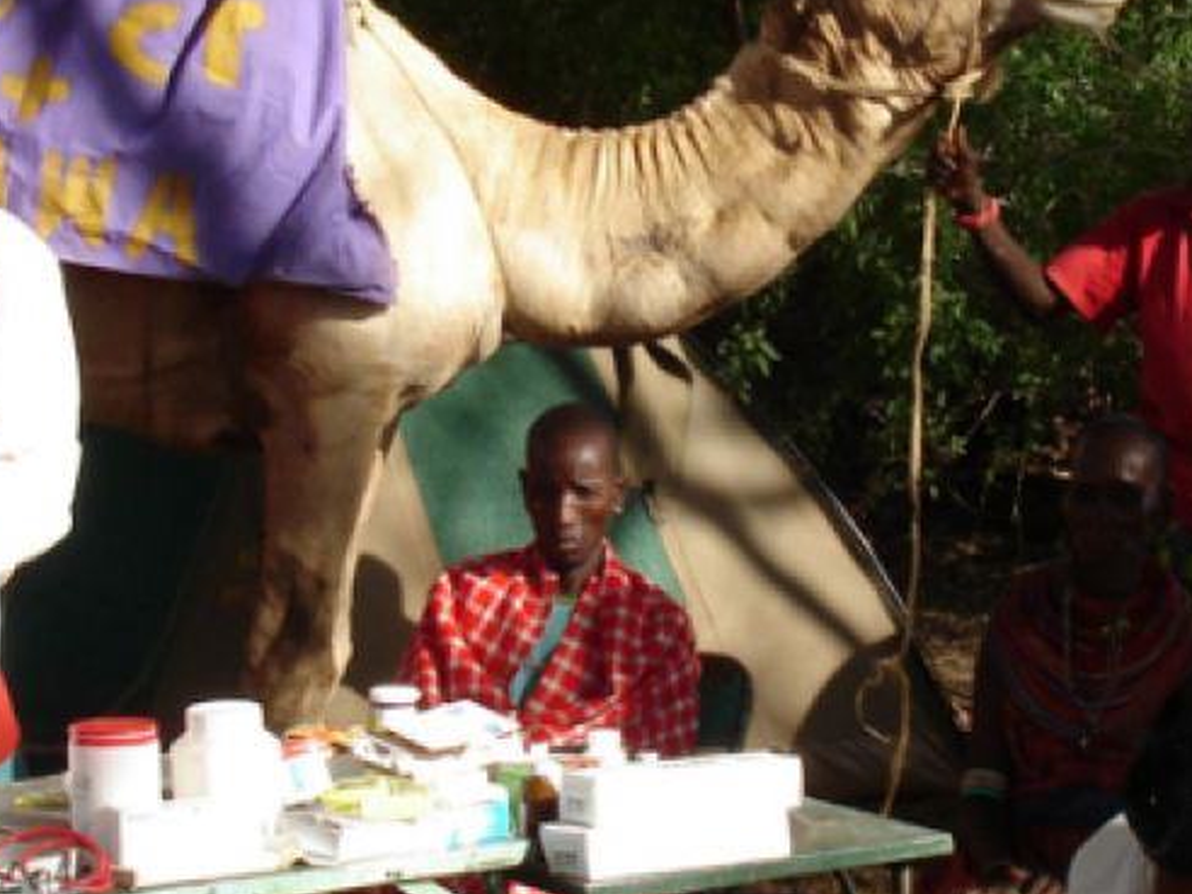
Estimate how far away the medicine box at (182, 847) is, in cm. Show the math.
Edge pixels: (92, 836), (278, 810)
Physical size ≈ 22.8 cm
Size in pixels = √((278 - 92)² + (836 - 810)²) = 188 px
Focal length ≈ 2650 px
Depth = focal length · physical size / size in pixels = 2650 · 22.8 / 188 = 321.4 cm
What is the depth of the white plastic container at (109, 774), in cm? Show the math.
Edge pixels: (106, 716), (106, 847)
Physical size ≈ 16.0 cm
Size in pixels = 847 - 716 = 131 px
Depth = focal length · physical size / size in pixels = 2650 · 16.0 / 131 = 323.7 cm
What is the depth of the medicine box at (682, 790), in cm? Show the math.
Edge pixels: (559, 793), (803, 788)
Physical size ≈ 32.4 cm
Size in pixels = √((803 - 559)² + (793 - 788)²) = 244 px
Depth = focal length · physical size / size in pixels = 2650 · 32.4 / 244 = 351.9 cm
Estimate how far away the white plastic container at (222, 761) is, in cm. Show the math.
Edge pixels: (170, 754), (283, 754)
Physical size ≈ 14.2 cm
Size in pixels = 283 - 170 = 113 px
Depth = focal length · physical size / size in pixels = 2650 · 14.2 / 113 = 333.0 cm
